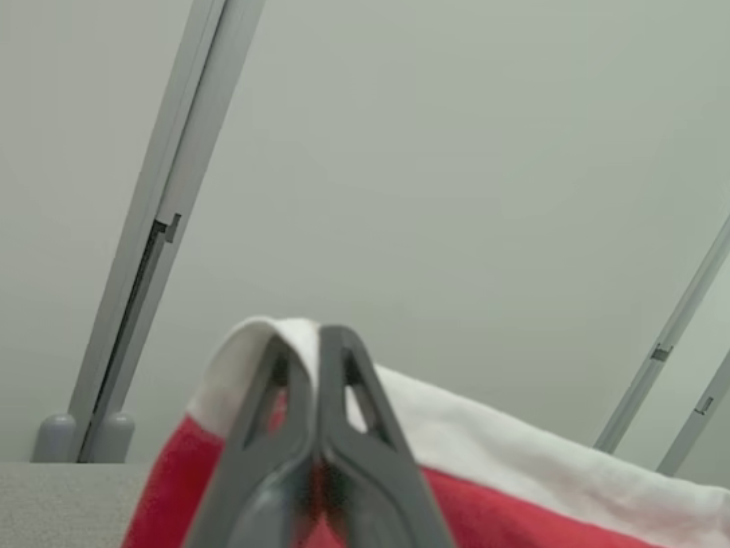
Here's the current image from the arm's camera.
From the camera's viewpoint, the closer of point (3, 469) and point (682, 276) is point (3, 469).
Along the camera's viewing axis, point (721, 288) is 1.187 metres out.
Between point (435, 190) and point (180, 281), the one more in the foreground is point (180, 281).
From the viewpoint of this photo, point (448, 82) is 0.770 metres away.
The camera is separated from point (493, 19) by 0.763 metres.
